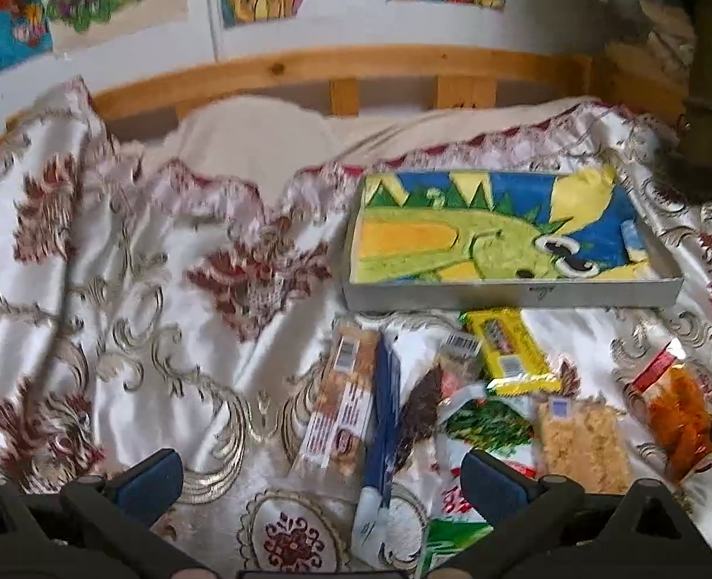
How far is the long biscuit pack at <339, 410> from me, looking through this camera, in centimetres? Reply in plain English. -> The depth of the long biscuit pack at <339, 410> is 28.1 centimetres.
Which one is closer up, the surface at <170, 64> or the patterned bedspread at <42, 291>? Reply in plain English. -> In this photo, of the surface at <170, 64> and the patterned bedspread at <42, 291>, the one closer to the camera is the patterned bedspread at <42, 291>.
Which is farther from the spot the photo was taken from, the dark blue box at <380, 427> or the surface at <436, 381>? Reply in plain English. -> Of the pair the dark blue box at <380, 427> and the surface at <436, 381>, the one farther out is the surface at <436, 381>.
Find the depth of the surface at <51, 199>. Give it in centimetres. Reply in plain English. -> The z-distance from the camera to the surface at <51, 199> is 38.5 centimetres.
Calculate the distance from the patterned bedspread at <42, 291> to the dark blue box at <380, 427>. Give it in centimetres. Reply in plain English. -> Straight-line distance, the patterned bedspread at <42, 291> to the dark blue box at <380, 427>: 31.9 centimetres.
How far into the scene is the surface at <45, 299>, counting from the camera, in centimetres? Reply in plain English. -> The surface at <45, 299> appears at a camera distance of 31.8 centimetres.
